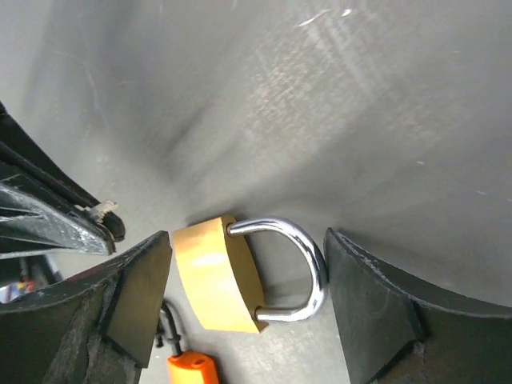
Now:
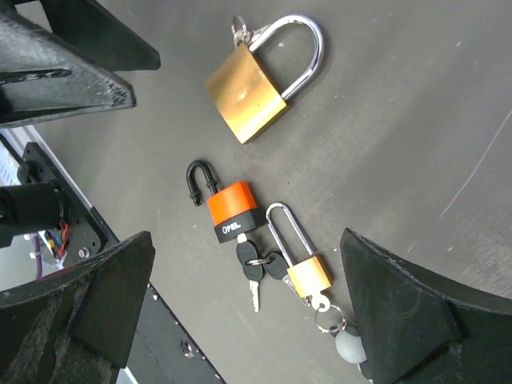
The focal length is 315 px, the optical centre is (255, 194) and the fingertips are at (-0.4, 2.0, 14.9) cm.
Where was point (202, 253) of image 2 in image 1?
out of view
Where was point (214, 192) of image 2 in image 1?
[175, 352]
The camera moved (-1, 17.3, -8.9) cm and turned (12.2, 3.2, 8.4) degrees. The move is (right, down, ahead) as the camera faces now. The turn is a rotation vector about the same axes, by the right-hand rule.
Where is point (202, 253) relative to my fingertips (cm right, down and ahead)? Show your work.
Match in image 1: out of view, so can't triangulate
Estimated depth ~ 31.7 cm
Right of the camera = (x - centre x) * depth / focal length = (202 - 255) * 31.7 / 315 = -5.3 cm
Down from the camera = (y - centre y) * depth / focal length = (253 - 194) * 31.7 / 315 = 5.9 cm
Offset = (right, down, depth) - fingertips = (-5.3, 5.9, 31.7) - (-0.4, 2.0, 14.9) = (-4.9, 3.9, 16.8) cm
Between the fingers? no
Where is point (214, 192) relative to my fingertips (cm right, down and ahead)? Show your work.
Match in image 1: (175, 352)
Lens distortion: small
Corrected for the turn = (175, 352) rotated by (-12.2, -3.2, -8.4) degrees = (176, 465)
Shift in y = 465 - 192 = 273 px
Pixels from centre = 465 - 194 = 271 px
Depth = (focal length * move down - pixels from centre * move ahead) / shift = (315 * 17.3 - 271 * (-8.9)) / 273 = (5449.5 - (-2411.9)) / 273 = 7861.4 / 273 = 28.8 cm
Right of the camera = (x - centre x) * depth / focal length = (214 - 255) * 28.8 / 315 = -3.7 cm
Down from the camera = (y - centre y) * depth / focal length = (192 - 194) * 28.8 / 315 = -0.2 cm
Offset = (right, down, depth) - fingertips = (-3.7, -0.2, 28.8) - (-0.4, 2.0, 14.9) = (-3.3, -2.2, 13.9) cm
Between the fingers? no
